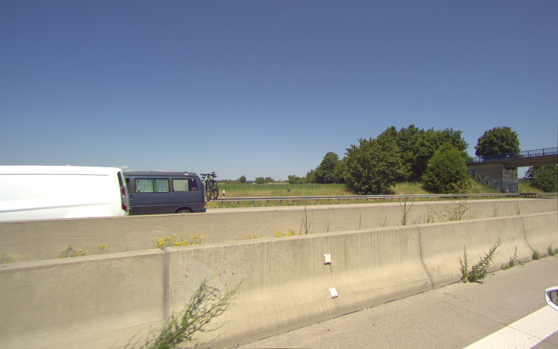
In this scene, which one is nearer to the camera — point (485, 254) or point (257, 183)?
point (485, 254)

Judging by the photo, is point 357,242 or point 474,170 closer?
point 357,242

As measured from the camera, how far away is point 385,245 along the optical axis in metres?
3.87

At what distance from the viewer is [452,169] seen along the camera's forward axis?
142 feet

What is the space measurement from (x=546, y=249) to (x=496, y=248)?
2079 mm

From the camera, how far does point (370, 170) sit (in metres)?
37.1

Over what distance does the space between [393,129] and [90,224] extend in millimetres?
82085

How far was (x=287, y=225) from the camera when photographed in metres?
5.68

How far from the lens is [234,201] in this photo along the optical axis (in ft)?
24.7

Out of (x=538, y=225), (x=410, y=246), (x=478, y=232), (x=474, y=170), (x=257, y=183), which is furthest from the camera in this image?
(x=474, y=170)

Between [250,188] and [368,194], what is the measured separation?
21.1 metres

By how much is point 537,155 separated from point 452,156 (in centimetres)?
1417

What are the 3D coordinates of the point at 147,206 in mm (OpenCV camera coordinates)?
(-3063, 649, 6560)

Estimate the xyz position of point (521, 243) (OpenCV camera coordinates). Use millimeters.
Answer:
(4924, 1314, 5859)

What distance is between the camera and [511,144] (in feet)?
201

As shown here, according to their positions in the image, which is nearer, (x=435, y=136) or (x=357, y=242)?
(x=357, y=242)

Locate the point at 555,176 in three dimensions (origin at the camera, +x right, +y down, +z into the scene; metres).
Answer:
(64.12, -0.11, 66.79)

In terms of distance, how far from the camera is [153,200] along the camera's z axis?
6.66 m

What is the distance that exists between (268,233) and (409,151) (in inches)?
2709

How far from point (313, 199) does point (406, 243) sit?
76.5 feet

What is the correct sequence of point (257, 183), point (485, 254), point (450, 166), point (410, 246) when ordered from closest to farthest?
point (410, 246) < point (485, 254) < point (257, 183) < point (450, 166)

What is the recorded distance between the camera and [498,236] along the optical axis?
17.9 ft

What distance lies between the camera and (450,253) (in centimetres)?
457
